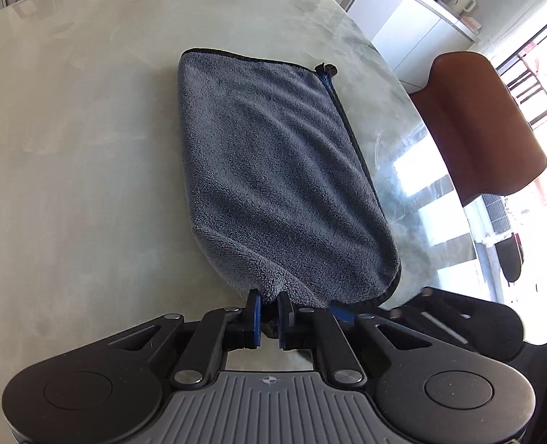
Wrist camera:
So how far away from us is the grey towel at x=267, y=170 in this picture? -> About 0.232 meters from the camera.
Estimate the true distance between the grey towel at x=267, y=170 and the marble bench at x=67, y=152. -> They're about 0.186 meters apart.
Can you measure the spot at pixel x=339, y=350 to the spot at pixel x=239, y=60? -> roughly 0.302 meters
Distance from camera: which is greater, the marble bench at x=67, y=152 or the spot at pixel x=333, y=383? -> The marble bench at x=67, y=152, it's more distant.
What is the Euclidean distance between the spot at pixel x=370, y=247 and the spot at pixel x=205, y=197? -> 0.154 meters
Report the depth value at the spot at pixel x=205, y=197. -> 0.201 meters.
